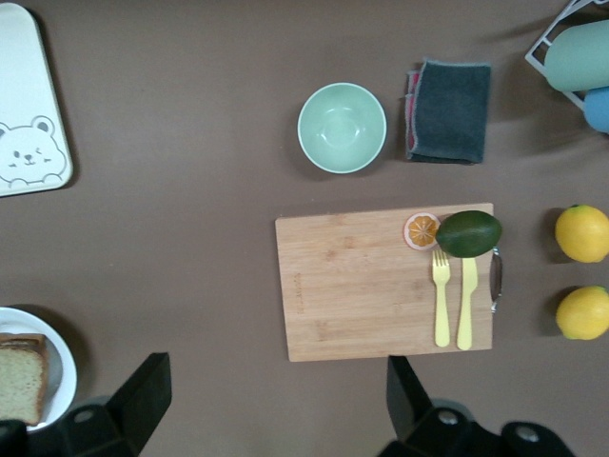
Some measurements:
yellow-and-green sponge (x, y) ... Not in frame.
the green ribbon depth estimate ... Not found.
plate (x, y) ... (59,353)
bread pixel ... (20,375)
